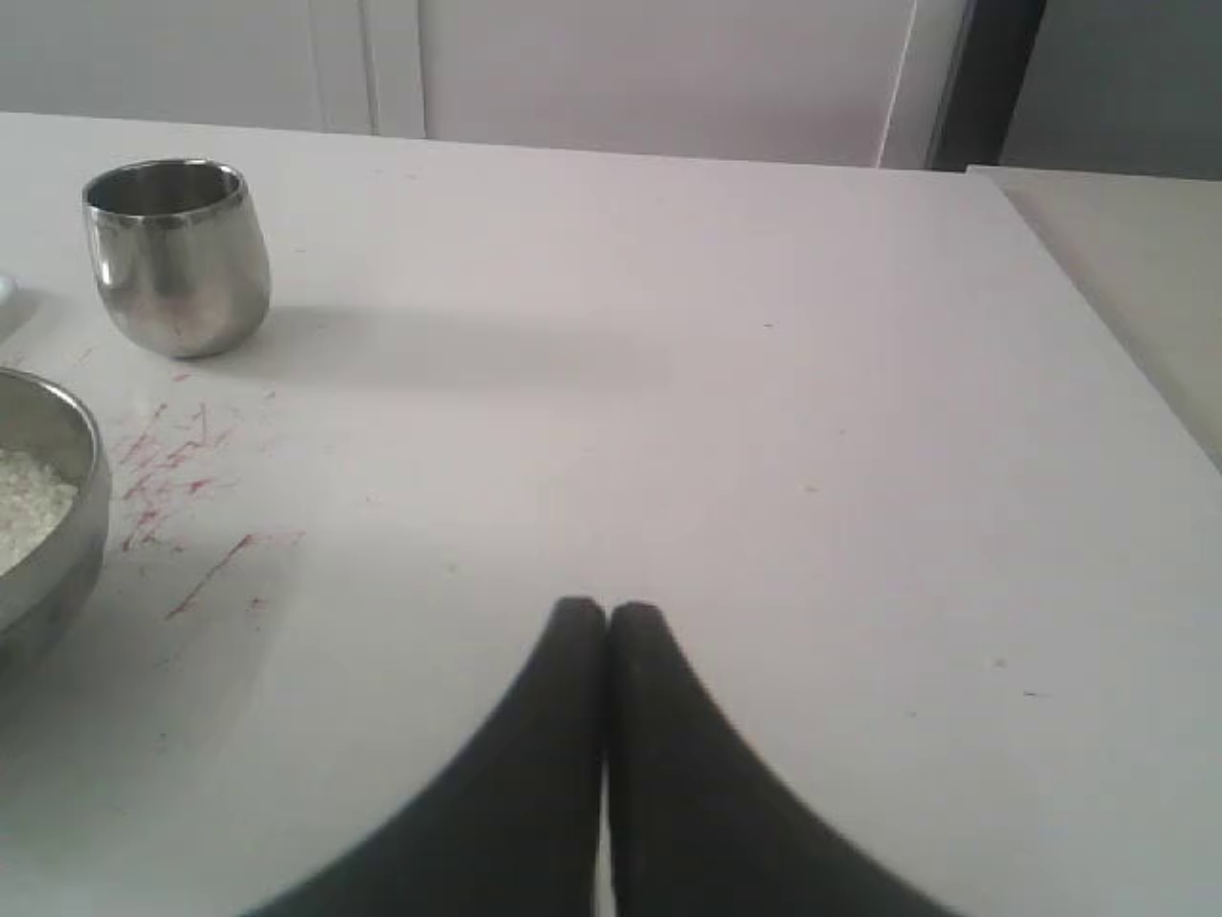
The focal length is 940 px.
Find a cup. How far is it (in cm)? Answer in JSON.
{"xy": [178, 255], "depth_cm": 41.7}
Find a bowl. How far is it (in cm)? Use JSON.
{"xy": [46, 505], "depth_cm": 30.0}
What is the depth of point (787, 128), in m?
1.132
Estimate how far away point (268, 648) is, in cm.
31.0
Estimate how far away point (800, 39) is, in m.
1.072
